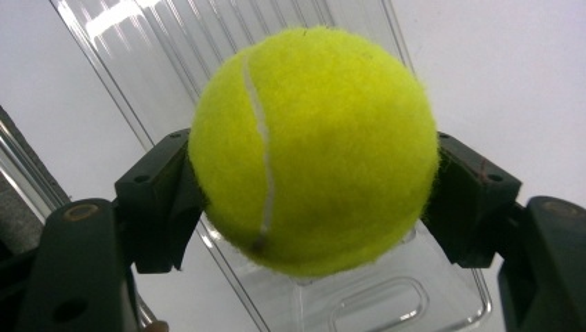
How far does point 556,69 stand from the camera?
182 mm

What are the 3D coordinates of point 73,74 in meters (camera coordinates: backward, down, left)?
(-0.168, -0.052, 0.124)

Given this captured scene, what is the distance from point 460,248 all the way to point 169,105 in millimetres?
162

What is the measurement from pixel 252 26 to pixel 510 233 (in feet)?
0.500

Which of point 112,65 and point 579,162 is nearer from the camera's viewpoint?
point 112,65

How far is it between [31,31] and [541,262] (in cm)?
23.6

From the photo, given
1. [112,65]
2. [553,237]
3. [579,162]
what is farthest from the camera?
[579,162]

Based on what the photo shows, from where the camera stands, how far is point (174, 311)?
21.6 cm

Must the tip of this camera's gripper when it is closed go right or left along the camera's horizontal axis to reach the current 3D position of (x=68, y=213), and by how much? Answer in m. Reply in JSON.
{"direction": "left", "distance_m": 0.058}

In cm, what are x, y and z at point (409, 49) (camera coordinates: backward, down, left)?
(-17.4, -6.8, -6.8)

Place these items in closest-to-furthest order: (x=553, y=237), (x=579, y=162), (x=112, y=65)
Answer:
1. (x=553, y=237)
2. (x=112, y=65)
3. (x=579, y=162)

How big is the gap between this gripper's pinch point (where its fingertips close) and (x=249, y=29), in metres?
0.097

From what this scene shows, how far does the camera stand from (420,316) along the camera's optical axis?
9.03 inches

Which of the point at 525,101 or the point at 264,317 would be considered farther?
the point at 264,317

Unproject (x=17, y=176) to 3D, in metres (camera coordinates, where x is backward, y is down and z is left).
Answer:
(-0.182, 0.006, 0.169)

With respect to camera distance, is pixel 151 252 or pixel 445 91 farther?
pixel 445 91

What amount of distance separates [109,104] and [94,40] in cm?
3.5

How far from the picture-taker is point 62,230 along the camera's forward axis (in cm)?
6.5

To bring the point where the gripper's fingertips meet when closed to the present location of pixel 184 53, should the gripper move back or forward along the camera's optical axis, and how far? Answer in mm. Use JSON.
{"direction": "forward", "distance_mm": 61}

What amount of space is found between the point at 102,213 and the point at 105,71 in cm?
13.3

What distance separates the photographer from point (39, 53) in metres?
0.165

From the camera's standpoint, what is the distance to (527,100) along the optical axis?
7.32 inches

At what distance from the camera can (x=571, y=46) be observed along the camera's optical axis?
178 mm

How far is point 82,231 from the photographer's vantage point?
6.5 centimetres

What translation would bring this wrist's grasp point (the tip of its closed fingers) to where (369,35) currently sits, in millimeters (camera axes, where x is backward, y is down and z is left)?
(-63, -70, -39)

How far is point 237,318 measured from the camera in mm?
221

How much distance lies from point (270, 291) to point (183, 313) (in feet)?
0.215
